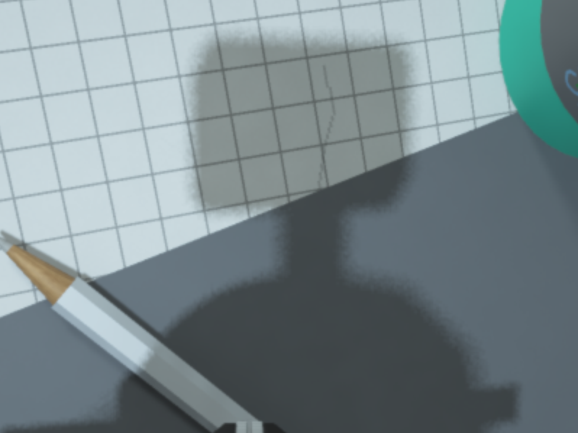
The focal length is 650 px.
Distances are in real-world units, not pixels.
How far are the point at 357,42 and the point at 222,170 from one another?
0.044 metres

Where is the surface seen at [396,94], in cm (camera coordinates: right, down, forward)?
(2.5, -2.8, 16.0)

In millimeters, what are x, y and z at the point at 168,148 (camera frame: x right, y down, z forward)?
(-27, -15, 144)

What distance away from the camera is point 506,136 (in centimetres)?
16.8

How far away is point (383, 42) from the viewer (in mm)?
159

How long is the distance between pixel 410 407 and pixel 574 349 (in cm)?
4.8

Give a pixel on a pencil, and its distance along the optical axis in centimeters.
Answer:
[129, 343], 13.2 centimeters

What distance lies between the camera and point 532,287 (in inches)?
6.70

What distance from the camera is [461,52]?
16.5 cm

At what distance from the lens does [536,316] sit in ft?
0.559

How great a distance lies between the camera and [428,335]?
16.1 centimetres

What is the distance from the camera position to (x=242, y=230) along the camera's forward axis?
14.8cm

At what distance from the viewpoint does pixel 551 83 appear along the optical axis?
0.506 feet
